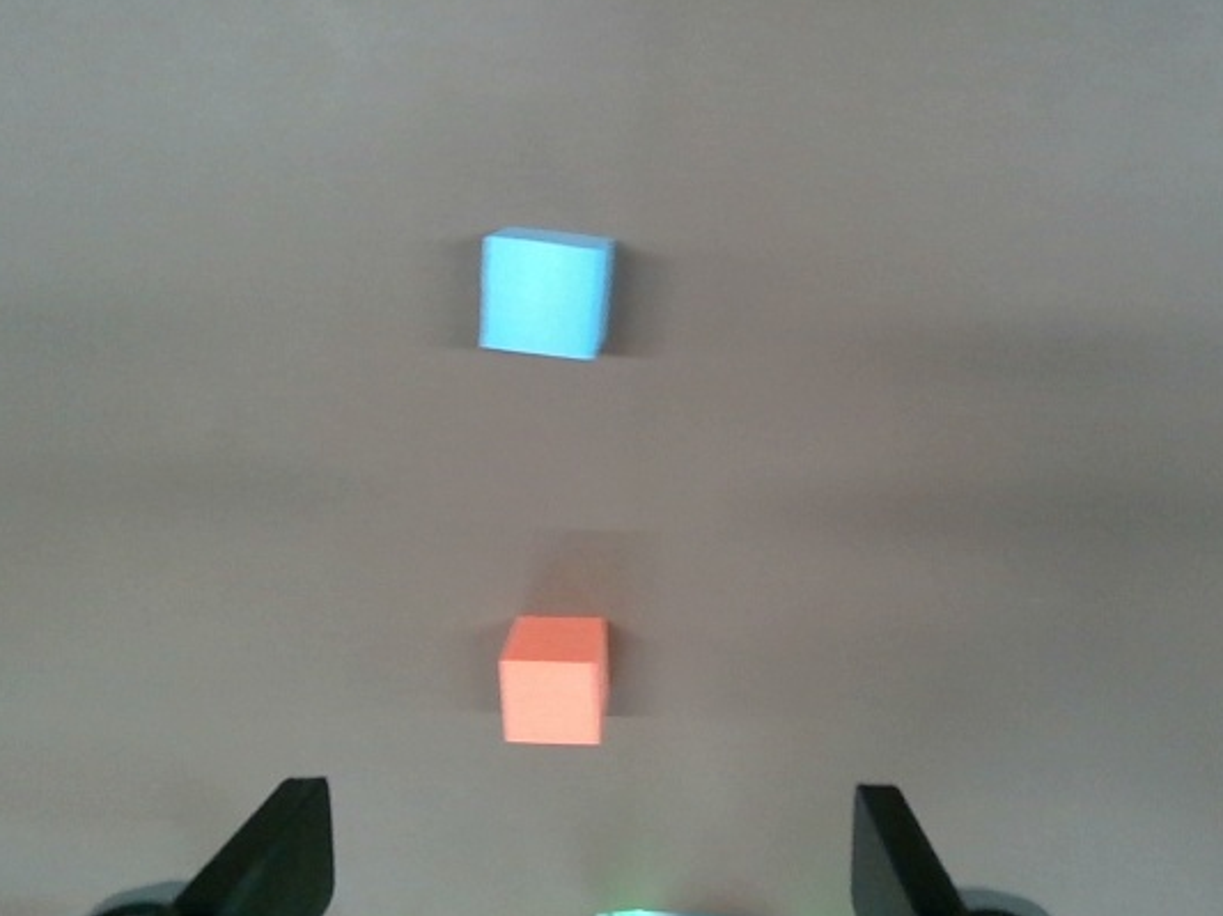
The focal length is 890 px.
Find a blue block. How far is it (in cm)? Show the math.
Location: (544, 281)
Endpoints: (483, 286), (609, 299)
Size in the image = sqrt((609 - 483)^2 + (299 - 286)^2) = 127 px
True size ≈ 6.8 cm
Depth = focal length * true size / size in the image = 890 * 6.8 / 127 = 47.7 cm
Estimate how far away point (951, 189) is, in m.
0.506
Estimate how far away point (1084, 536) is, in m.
0.580
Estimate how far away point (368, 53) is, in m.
0.490
